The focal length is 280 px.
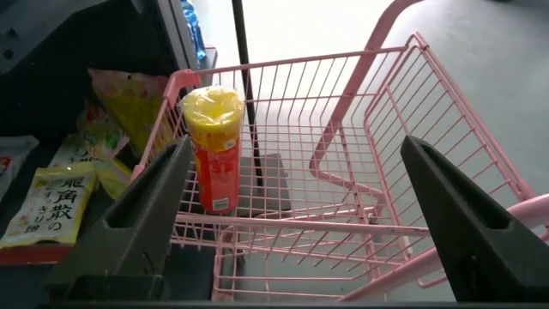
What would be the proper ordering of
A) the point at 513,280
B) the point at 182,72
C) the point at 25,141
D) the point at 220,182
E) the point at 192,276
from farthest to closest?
the point at 192,276 > the point at 25,141 > the point at 182,72 > the point at 220,182 > the point at 513,280

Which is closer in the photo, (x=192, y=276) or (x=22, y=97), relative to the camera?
(x=22, y=97)

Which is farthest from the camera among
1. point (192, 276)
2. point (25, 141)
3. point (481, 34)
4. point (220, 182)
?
point (481, 34)

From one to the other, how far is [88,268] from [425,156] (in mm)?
110

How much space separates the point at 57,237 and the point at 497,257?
647 mm

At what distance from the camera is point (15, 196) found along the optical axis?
592mm

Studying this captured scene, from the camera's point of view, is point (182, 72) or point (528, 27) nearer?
point (182, 72)

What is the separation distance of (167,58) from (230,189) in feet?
1.03

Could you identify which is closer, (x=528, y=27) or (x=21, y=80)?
(x=21, y=80)

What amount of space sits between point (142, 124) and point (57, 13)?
333 millimetres

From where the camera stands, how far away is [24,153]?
2.158 ft

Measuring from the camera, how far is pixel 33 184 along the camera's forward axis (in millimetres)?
588

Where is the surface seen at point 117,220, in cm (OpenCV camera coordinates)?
(-4.5, 1.9, 8.1)

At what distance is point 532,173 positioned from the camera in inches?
52.63

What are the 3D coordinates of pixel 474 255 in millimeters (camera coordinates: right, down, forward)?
(54, 27, 75)

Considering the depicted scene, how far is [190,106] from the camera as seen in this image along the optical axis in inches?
12.63

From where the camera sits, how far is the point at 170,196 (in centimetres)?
9.9

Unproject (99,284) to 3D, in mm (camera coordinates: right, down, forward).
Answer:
(-38, 28, 61)

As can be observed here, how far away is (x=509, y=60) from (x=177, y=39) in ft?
7.65

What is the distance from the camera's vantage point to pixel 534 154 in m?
1.42

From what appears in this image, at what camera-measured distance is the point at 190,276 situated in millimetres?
859

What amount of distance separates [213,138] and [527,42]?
2.76m

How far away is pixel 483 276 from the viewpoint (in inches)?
2.82
